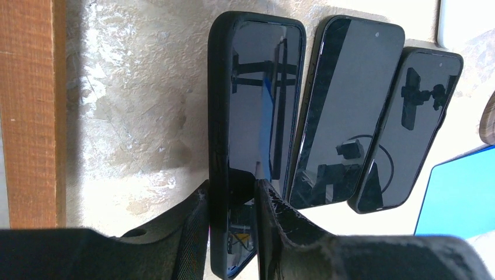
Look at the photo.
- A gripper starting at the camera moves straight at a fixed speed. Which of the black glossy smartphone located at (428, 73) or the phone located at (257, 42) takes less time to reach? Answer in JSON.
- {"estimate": "the phone"}
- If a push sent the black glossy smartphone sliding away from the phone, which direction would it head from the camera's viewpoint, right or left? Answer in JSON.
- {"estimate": "right"}
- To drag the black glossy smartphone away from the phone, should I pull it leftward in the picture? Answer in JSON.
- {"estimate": "no"}
